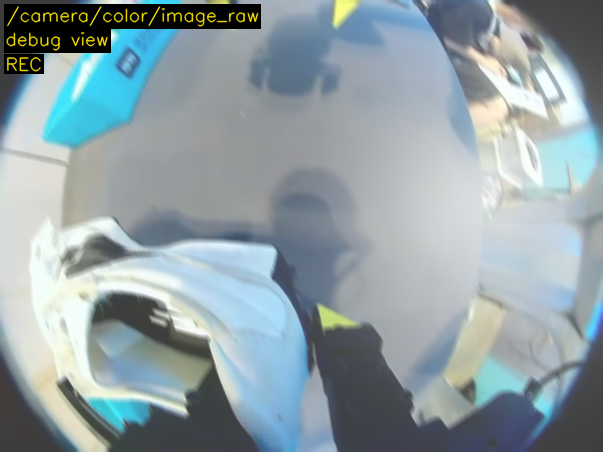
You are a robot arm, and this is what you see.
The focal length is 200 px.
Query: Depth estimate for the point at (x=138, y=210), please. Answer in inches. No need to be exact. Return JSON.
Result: {"answer_in": 9}
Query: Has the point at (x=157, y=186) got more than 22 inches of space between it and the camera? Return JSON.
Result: {"answer": false}
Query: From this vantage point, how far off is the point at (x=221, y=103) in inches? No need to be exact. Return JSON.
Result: {"answer_in": 9}
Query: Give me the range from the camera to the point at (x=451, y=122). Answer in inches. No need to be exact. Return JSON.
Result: {"answer_in": 9}
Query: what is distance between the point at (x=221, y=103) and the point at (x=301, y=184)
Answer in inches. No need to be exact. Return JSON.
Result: {"answer_in": 7}
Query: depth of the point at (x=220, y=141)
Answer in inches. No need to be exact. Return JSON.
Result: {"answer_in": 9}
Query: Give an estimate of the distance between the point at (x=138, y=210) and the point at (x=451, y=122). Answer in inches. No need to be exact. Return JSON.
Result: {"answer_in": 21}
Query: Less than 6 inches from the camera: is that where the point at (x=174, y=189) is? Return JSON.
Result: {"answer": false}
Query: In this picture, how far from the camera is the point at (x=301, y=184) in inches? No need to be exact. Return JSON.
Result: {"answer_in": 9}
